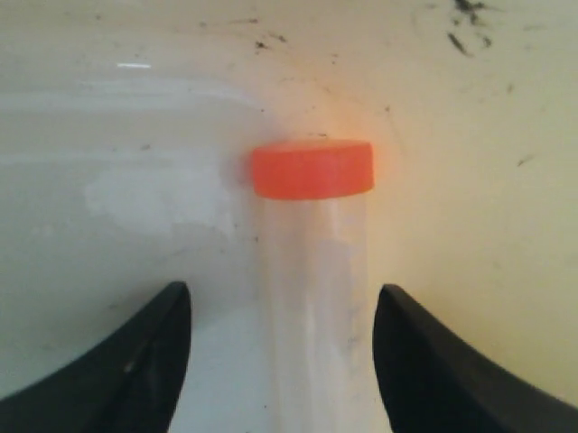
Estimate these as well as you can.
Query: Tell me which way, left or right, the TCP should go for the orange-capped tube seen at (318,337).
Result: right
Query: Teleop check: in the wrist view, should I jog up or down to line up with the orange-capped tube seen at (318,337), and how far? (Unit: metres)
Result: 0.019 down
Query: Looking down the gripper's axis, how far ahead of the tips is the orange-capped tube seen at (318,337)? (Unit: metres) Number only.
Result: 0.014
